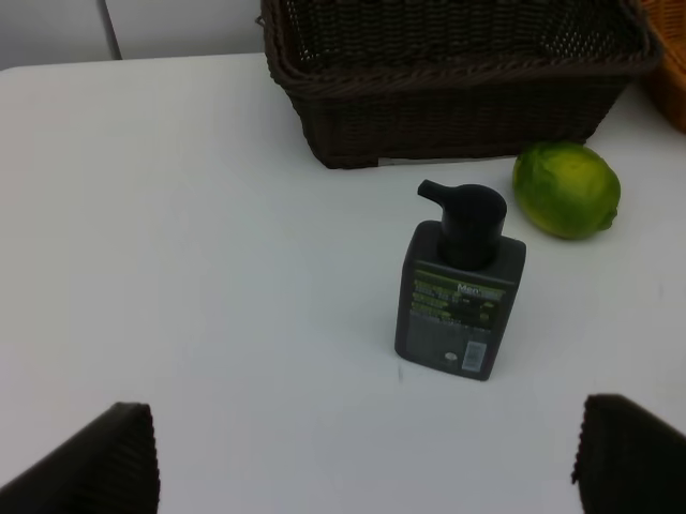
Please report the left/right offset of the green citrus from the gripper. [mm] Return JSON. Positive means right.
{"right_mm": 153}
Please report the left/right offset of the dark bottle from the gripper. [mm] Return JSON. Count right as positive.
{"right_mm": 59}
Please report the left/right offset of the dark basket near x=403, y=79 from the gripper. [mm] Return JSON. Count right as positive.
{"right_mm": 37}
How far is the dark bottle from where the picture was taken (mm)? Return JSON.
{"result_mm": 346}
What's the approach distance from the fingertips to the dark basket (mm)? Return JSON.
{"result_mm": 368}
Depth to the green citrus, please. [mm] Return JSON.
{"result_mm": 460}
